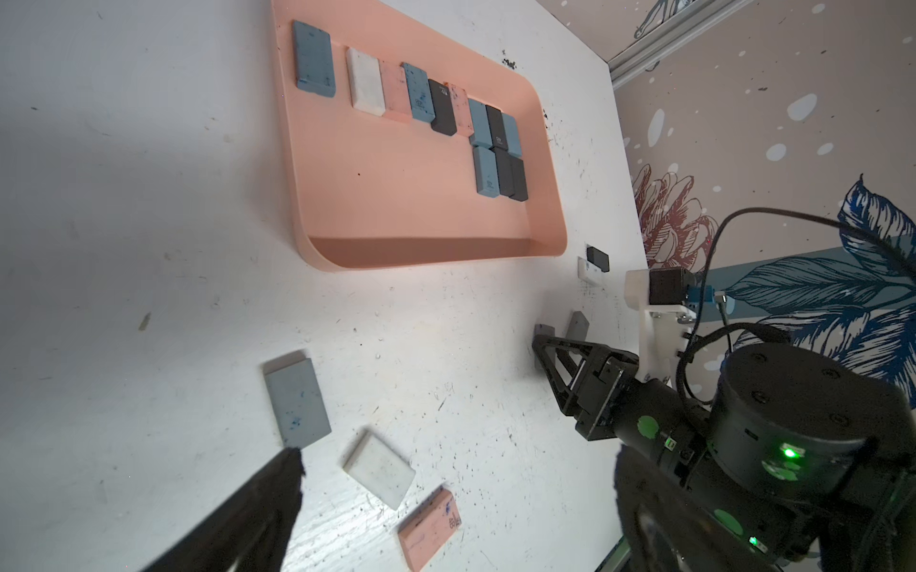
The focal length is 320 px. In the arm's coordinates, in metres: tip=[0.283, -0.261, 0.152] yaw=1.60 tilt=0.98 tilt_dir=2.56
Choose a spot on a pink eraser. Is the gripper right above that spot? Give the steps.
Pink eraser: pixel (428, 527)
Where the gripper would land: (313, 421)
Gap right in the picture ~ 0.086 m
Gap up in the picture ~ -0.072 m
Picture right, in the arm's axes = (cos(yaw), sin(yaw)) = (cos(1.60), sin(1.60)) = (-0.029, 1.000)
Picture up, in the arm's axes = (-sin(yaw), cos(yaw)) = (-1.000, -0.029)
Move = gap right * picture right + gap up * picture up = 0.086 * (-0.029, 1.000) + (-0.072) * (-1.000, -0.029) = (0.070, 0.088) m
Target = tip + move = (0.283, -0.261) + (0.070, 0.088) = (0.353, -0.173) m
Distance to move = sqrt(0.070**2 + 0.088**2) = 0.112 m
Lined up (within 0.02 m)? 0.112 >= 0.02, so no
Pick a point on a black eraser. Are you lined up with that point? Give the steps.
Black eraser: pixel (597, 259)
Where the gripper would land: (313, 421)
Gap right in the picture ~ 0.359 m
Gap up in the picture ~ 0.172 m
Picture right, in the arm's axes = (cos(yaw), sin(yaw)) = (cos(1.60), sin(1.60)) = (-0.029, 1.000)
Picture up, in the arm's axes = (-sin(yaw), cos(yaw)) = (-1.000, -0.029)
Move = gap right * picture right + gap up * picture up = 0.359 * (-0.029, 1.000) + 0.172 * (-1.000, -0.029) = (-0.182, 0.354) m
Target = tip + move = (0.283, -0.261) + (-0.182, 0.354) = (0.101, 0.093) m
Distance to move = sqrt((-0.182)**2 + 0.354**2) = 0.398 m
Lined up (within 0.02 m)? 0.398 >= 0.02, so no
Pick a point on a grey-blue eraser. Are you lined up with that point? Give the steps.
Grey-blue eraser: pixel (297, 401)
Where the gripper would land: (313, 421)
Gap right in the picture ~ -0.010 m
Gap up in the picture ~ 0.010 m
Picture right, in the arm's axes = (cos(yaw), sin(yaw)) = (cos(1.60), sin(1.60)) = (-0.029, 1.000)
Picture up, in the arm's axes = (-sin(yaw), cos(yaw)) = (-1.000, -0.029)
Move = gap right * picture right + gap up * picture up = -0.010 * (-0.029, 1.000) + 0.010 * (-1.000, -0.029) = (-0.010, -0.010) m
Target = tip + move = (0.283, -0.261) + (-0.010, -0.010) = (0.273, -0.271) m
Distance to move = sqrt((-0.010)**2 + (-0.010)**2) = 0.014 m
Lined up (within 0.02 m)? 0.014 < 0.02, so yes
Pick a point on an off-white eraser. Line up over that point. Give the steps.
Off-white eraser: pixel (379, 468)
Where the gripper would land: (313, 421)
Gap right in the picture ~ 0.045 m
Gap up in the picture ~ -0.030 m
Picture right, in the arm's axes = (cos(yaw), sin(yaw)) = (cos(1.60), sin(1.60)) = (-0.029, 1.000)
Picture up, in the arm's axes = (-sin(yaw), cos(yaw)) = (-1.000, -0.029)
Move = gap right * picture right + gap up * picture up = 0.045 * (-0.029, 1.000) + (-0.030) * (-1.000, -0.029) = (0.029, 0.046) m
Target = tip + move = (0.283, -0.261) + (0.029, 0.046) = (0.312, -0.215) m
Distance to move = sqrt(0.029**2 + 0.046**2) = 0.054 m
Lined up before the move (within 0.02 m)? 0.054 >= 0.02, so no
